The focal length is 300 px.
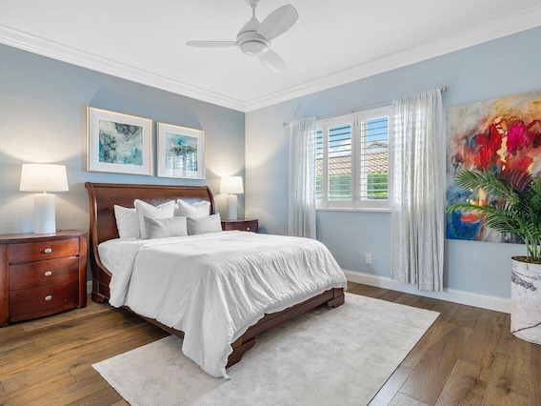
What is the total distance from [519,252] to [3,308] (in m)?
4.89

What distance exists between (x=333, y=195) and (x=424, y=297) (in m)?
1.73

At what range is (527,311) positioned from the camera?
240cm

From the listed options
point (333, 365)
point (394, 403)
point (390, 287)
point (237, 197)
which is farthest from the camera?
point (237, 197)

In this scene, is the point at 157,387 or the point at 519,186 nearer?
the point at 157,387

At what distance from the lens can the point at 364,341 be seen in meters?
2.40

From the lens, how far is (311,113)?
4.60 metres

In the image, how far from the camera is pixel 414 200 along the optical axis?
3.45m

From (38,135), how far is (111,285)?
193 centimetres

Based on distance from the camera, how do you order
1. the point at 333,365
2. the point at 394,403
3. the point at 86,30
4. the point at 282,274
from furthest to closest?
1. the point at 86,30
2. the point at 282,274
3. the point at 333,365
4. the point at 394,403

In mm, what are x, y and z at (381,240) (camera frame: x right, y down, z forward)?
(1443, 488, 3854)

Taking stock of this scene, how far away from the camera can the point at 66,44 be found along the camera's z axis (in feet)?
11.1

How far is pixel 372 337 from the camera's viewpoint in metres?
2.47

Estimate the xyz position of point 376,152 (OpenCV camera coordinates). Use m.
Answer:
(1.40, -0.66, 3.90)

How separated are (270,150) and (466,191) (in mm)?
3047

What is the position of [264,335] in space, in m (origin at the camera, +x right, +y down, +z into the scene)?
(-0.05, 1.13, 2.53)

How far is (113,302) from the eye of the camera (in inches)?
110

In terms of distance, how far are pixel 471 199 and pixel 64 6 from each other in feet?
14.3

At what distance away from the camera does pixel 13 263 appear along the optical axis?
2.82 metres

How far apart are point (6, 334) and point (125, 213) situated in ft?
5.07

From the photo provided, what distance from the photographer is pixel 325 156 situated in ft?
14.5

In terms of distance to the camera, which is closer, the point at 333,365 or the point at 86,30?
the point at 333,365
